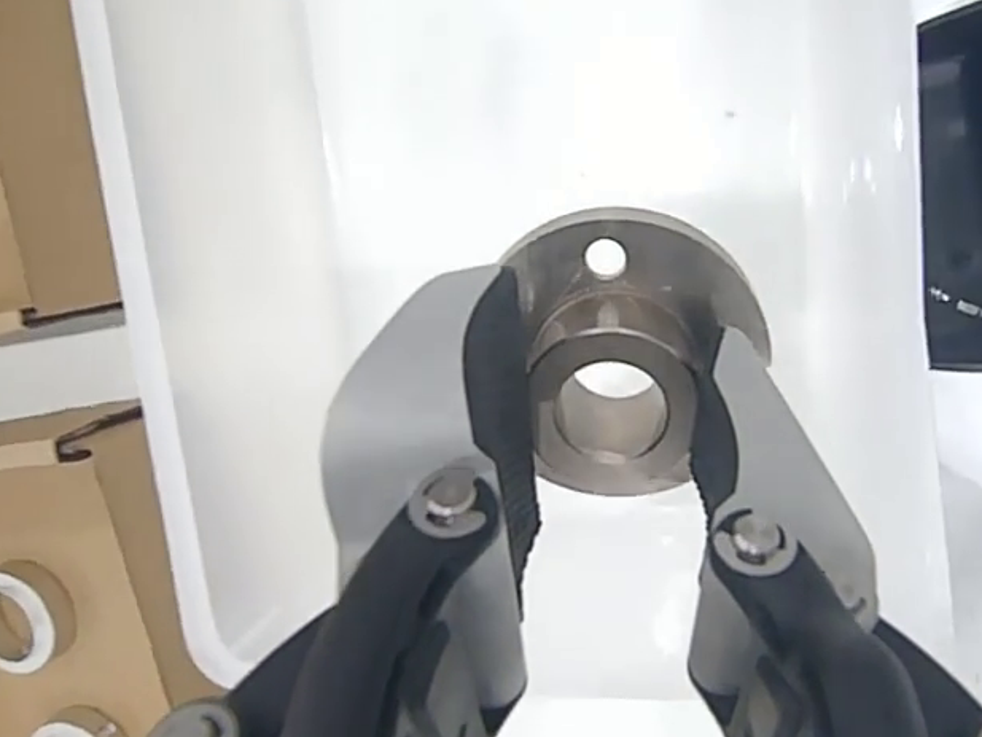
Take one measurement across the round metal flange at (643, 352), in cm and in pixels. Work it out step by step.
True size ~ 5.1 cm
Opposite edges: (621, 211), (666, 488)
Size in the image = sqrt((666 - 621)**2 + (488 - 211)**2) = 281 px
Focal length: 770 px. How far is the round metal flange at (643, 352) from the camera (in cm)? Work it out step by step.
Distance from the camera = focal length * true size / size in the image = 770 * 5.1 / 281 = 14.0 cm
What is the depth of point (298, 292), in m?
0.292
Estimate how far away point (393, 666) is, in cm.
7.5
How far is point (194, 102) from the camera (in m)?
0.283
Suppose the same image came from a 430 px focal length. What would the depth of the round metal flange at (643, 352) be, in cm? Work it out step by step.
Distance from the camera = focal length * true size / size in the image = 430 * 5.1 / 281 = 7.8 cm
